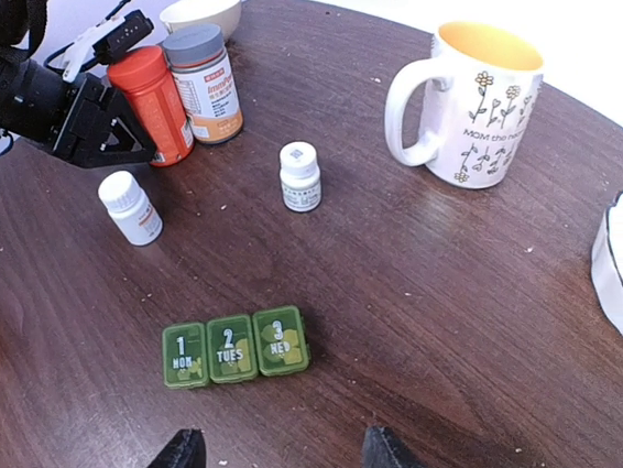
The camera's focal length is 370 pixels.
Which direction would be a mistaken instruction for sliding from the white mug over to the orange bottle @ (143,77) in this image, left or right? Right
Suppose the photo fades out column by column, beginning on the left. Is the orange bottle @ (143,77) gone before the middle of the picture? Yes
Reading this image like a line of Arabic text, which would you reach first, the white mug or the small white-capped bottle @ (129,206)? The white mug
If a report wrongly lists one of the white mug or the pill box @ (283,350) as the smaller, which one does it list? The white mug
In a smallest-to-largest lineup, would putting the pill box @ (283,350) after the white mug be a mistake? Yes
